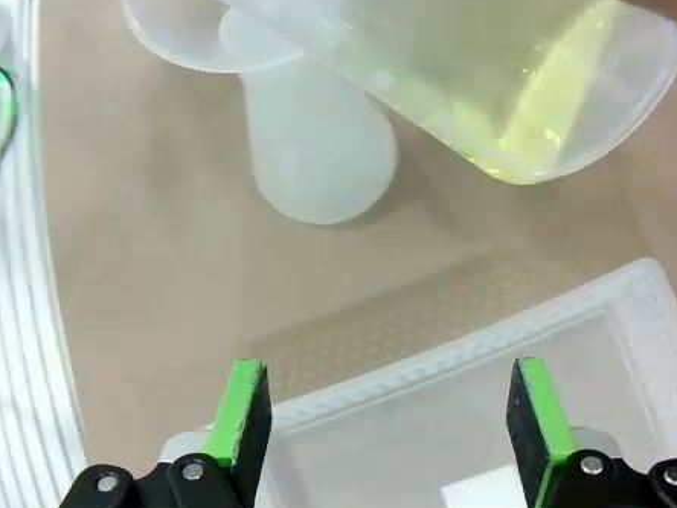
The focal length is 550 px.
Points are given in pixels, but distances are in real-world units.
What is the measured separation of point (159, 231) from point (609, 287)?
0.32m

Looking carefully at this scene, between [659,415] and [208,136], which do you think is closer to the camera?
[659,415]

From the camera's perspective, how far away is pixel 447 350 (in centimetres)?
29.0

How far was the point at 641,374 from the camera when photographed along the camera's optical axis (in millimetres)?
337

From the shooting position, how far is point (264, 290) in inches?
15.45

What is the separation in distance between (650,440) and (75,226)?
474 mm

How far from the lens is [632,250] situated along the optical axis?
0.36 metres

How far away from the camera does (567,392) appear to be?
34.3cm

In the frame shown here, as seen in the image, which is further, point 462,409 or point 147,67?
point 147,67

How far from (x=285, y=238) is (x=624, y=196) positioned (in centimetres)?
25.2

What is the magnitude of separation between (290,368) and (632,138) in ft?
1.01

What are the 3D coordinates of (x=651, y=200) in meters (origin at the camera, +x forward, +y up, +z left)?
(0.364, 0.039, -0.232)

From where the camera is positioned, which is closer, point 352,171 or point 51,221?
point 352,171

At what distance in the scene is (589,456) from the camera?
9.9 cm

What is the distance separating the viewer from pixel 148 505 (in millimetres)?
96

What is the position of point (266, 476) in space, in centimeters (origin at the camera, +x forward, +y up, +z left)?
(36.1, -15.4, 5.1)

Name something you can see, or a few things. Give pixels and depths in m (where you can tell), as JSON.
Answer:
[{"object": "basket", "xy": [487, 336], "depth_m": 0.288}, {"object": "solution", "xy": [517, 99]}]

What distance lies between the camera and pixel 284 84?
26.2 centimetres
